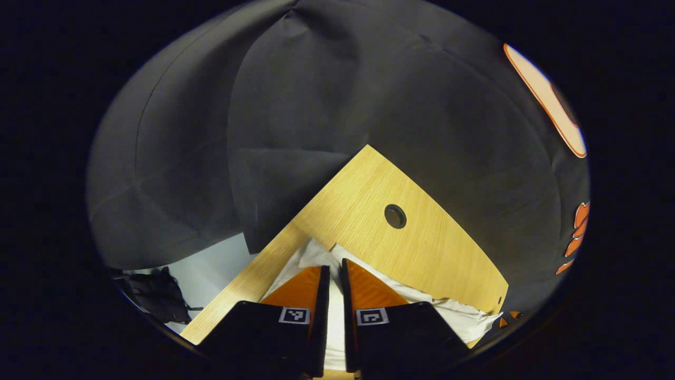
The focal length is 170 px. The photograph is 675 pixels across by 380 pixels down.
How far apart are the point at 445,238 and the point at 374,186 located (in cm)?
24.8

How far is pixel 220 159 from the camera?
292mm

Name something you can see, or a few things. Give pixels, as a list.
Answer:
- white trousers [464, 314]

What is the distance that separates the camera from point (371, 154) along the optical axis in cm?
41.5

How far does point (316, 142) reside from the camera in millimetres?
372

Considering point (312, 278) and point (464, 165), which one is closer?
point (312, 278)

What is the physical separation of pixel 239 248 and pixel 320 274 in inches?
33.52

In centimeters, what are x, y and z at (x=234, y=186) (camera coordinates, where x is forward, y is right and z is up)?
(38.5, -26.8, 1.7)

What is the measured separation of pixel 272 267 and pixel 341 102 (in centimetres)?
34.2

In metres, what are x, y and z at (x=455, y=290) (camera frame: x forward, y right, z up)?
(0.273, 0.298, -0.280)

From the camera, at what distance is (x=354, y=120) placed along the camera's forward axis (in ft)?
1.105

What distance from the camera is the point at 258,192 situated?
0.442m

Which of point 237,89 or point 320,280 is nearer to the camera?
point 320,280

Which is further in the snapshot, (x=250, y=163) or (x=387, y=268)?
(x=250, y=163)

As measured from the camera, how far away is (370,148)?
1.405 ft

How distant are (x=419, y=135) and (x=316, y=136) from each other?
0.224m

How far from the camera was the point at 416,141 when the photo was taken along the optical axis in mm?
318

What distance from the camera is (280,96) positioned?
0.239 metres
